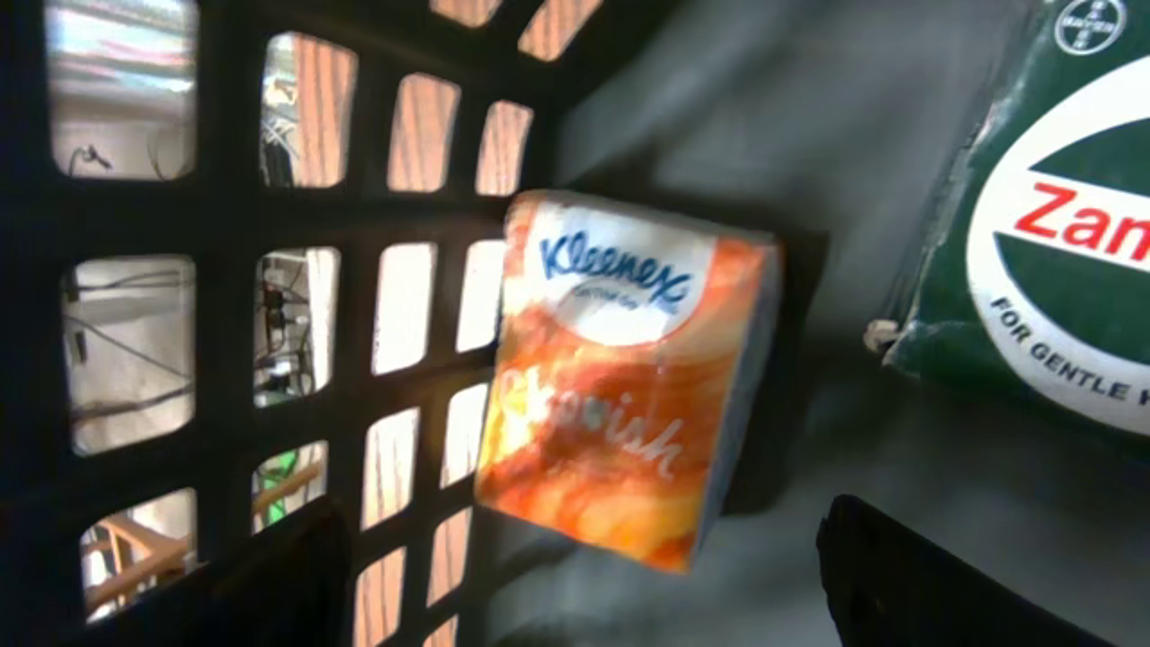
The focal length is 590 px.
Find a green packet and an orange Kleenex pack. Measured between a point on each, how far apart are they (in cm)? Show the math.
Green packet: at (1028, 320), depth ≈ 9.0 cm
Orange Kleenex pack: at (640, 286), depth ≈ 11.1 cm
Gap in the image plane ≈ 5.9 cm
Depth gap = 11.1 - 9.0 = 2.1 cm
Straight-line distance = sqrt(gap in the image plane^2 + depth gap^2) = sqrt(5.9^2 + 2.1^2) = 6.3 cm
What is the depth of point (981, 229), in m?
0.091
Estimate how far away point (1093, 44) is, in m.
0.082
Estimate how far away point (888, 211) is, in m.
0.114
